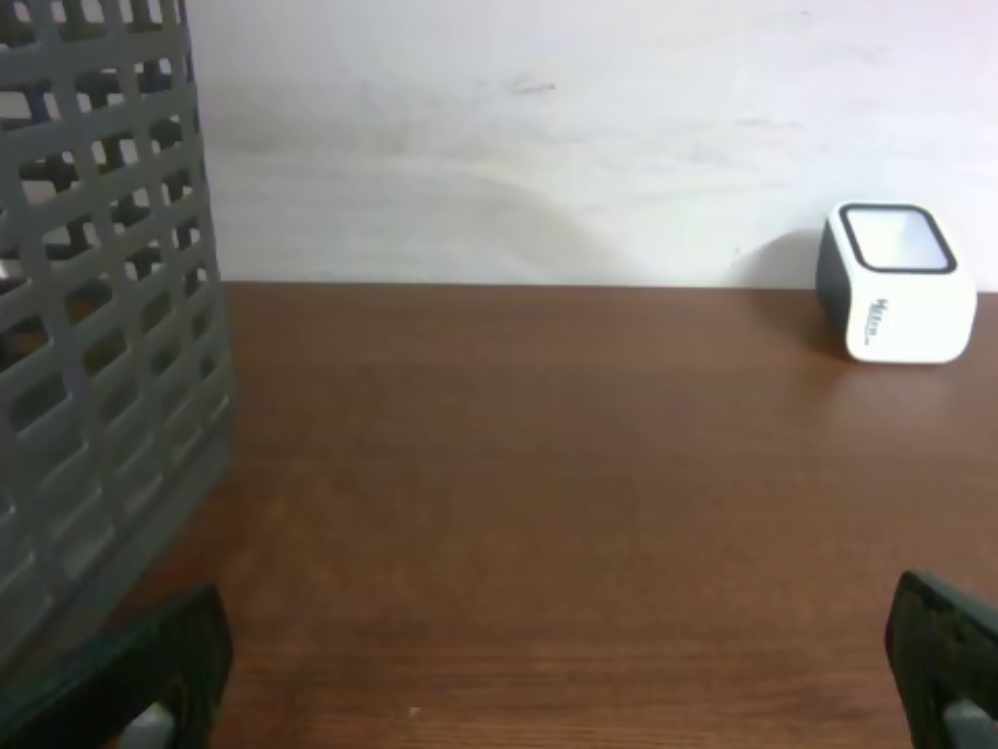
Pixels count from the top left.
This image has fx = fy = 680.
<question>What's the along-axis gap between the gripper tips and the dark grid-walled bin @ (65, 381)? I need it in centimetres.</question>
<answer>14.2 cm</answer>
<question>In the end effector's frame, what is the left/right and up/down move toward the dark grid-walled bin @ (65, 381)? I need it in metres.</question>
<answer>0.177 m to the left, then 0.035 m down</answer>
